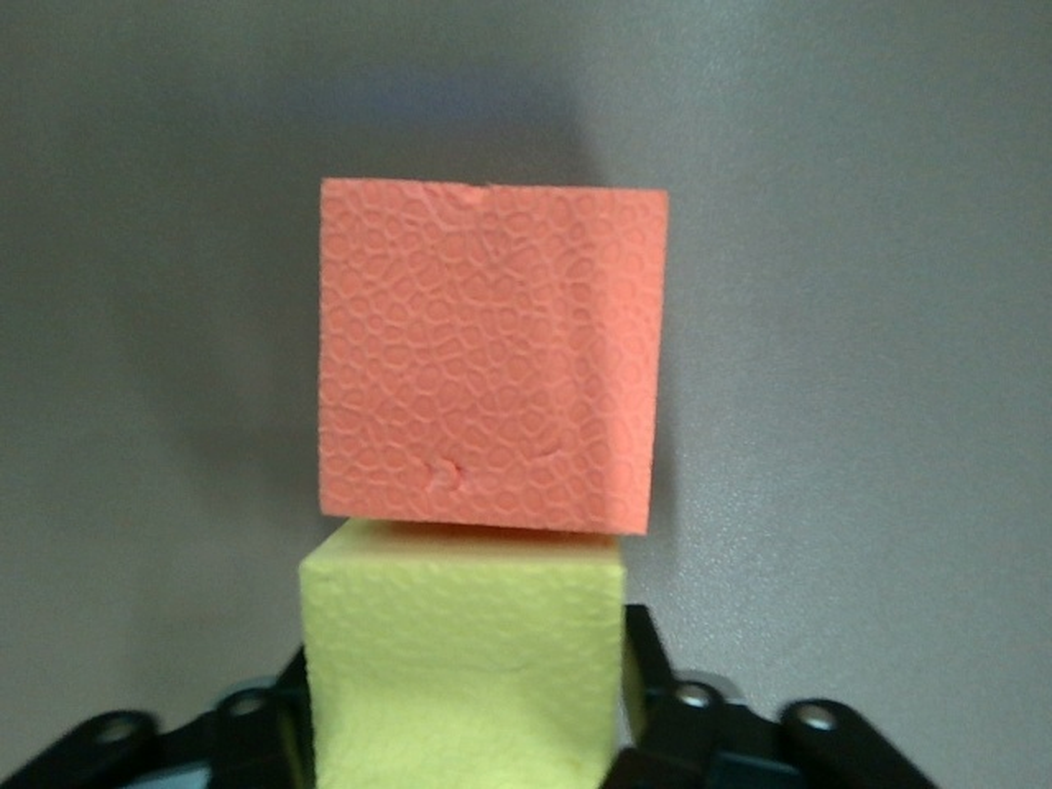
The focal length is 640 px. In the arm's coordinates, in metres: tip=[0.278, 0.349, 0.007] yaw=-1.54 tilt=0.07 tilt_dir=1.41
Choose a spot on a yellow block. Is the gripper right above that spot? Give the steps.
Yellow block: at (461, 668)
Going straight down, the gripper lands at: (487, 628)
Error right in the picture ≈ 0.001 m
Error up in the picture ≈ 0.016 m, after correcting for the viewing angle (in raw pixels, the point is below the landing spot)
Picture right, in the arm's axes = (cos(yaw), sin(yaw)) = (cos(-1.54), sin(-1.54)) = (0.031, -1.000)
Picture up, in the arm's axes = (-sin(yaw), cos(yaw)) = (1.000, 0.031)
Move = error right × picture right + error up × picture up = 0.001 × (0.031, -1.000) + 0.016 × (1.000, 0.031) = (0.016, -0.001) m
New position = tip + move = (0.278, 0.349) + (0.016, -0.001) = (0.294, 0.348) m
Distance to move = √(0.016² + (-0.001)²) = 0.016 m
Lined up (within 0.02 m)? 0.016 < 0.02, so yes
